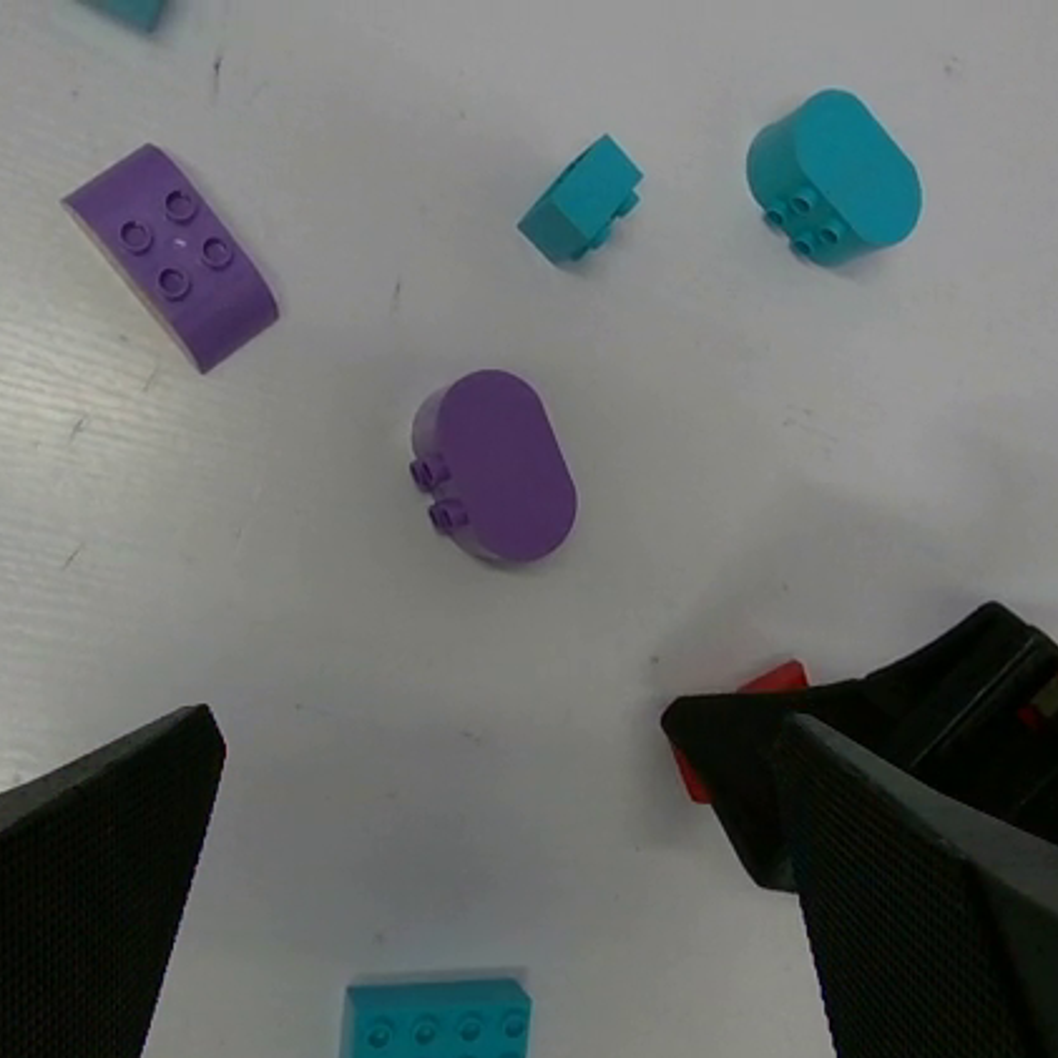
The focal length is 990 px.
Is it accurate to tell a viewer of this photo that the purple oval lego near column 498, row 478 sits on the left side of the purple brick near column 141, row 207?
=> no
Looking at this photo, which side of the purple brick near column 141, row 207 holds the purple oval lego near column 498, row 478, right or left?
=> right
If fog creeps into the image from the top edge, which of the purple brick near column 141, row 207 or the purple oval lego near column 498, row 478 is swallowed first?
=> the purple brick
